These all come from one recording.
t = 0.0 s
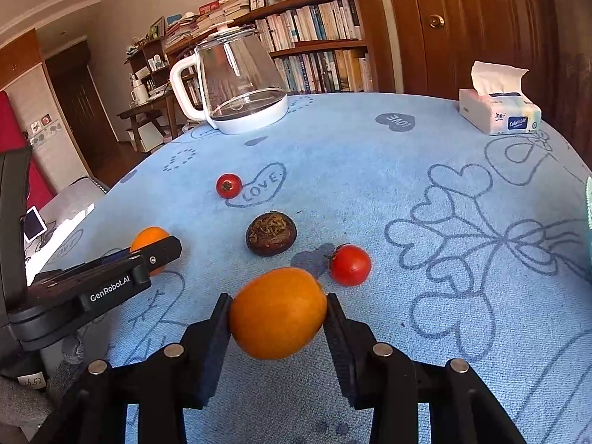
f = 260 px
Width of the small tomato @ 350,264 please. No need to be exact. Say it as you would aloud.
Three centimetres.
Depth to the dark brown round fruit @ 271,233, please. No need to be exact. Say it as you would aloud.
Twenty centimetres.
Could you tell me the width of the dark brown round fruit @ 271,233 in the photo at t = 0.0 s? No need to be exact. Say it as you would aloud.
Four centimetres.
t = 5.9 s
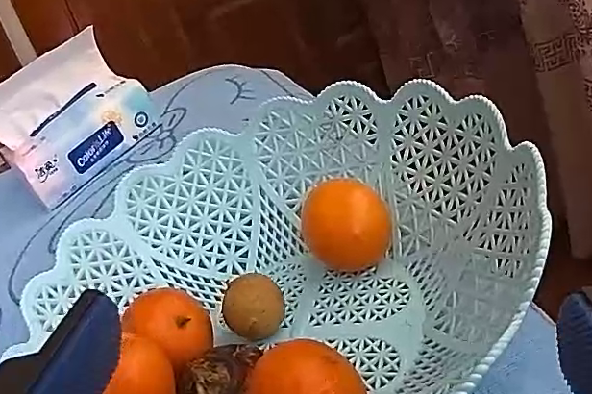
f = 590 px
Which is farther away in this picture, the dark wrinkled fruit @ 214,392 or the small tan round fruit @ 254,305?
The small tan round fruit.
